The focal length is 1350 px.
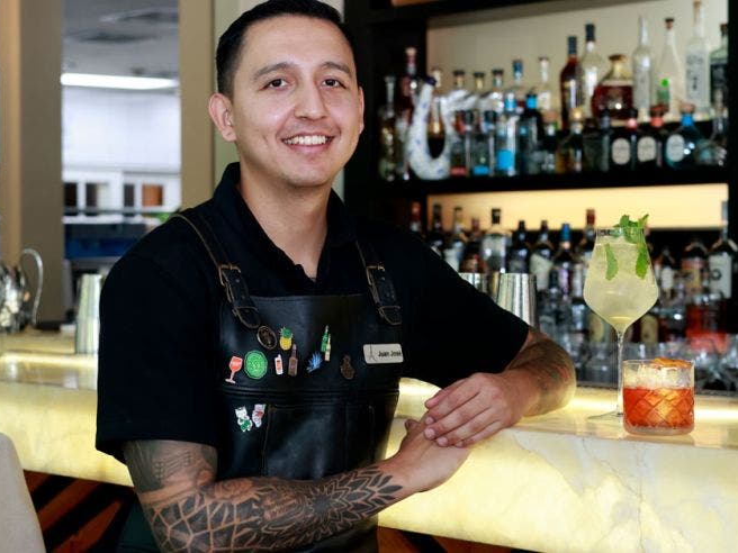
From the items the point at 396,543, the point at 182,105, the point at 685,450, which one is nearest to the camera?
the point at 685,450

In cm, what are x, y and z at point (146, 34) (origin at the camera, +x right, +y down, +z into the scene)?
(-146, -159, 886)

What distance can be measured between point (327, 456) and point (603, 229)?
500 millimetres

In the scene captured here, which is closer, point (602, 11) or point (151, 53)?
point (602, 11)

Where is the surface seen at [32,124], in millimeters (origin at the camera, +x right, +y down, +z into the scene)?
(-1255, -568, 5039)

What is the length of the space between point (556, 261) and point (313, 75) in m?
2.30

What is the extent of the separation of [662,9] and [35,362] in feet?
6.98

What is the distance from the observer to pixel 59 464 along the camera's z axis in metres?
2.26

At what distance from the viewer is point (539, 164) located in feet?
12.7

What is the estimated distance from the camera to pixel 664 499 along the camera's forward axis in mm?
1535

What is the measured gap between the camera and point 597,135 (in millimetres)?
3762

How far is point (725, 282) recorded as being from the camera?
11.7 ft

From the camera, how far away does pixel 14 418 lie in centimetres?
233

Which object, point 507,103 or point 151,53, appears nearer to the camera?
point 507,103

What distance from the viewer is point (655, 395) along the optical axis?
162 centimetres

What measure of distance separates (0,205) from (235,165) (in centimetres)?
356

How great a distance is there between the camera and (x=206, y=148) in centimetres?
428

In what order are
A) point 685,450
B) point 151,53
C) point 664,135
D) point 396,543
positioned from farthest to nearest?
point 151,53
point 664,135
point 396,543
point 685,450

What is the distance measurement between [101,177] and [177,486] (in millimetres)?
11926

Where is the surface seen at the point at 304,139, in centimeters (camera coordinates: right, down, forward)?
(-8, -17, 164)

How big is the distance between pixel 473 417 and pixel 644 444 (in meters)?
0.20

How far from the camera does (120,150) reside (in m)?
13.2

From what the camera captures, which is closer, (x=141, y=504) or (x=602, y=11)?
(x=141, y=504)
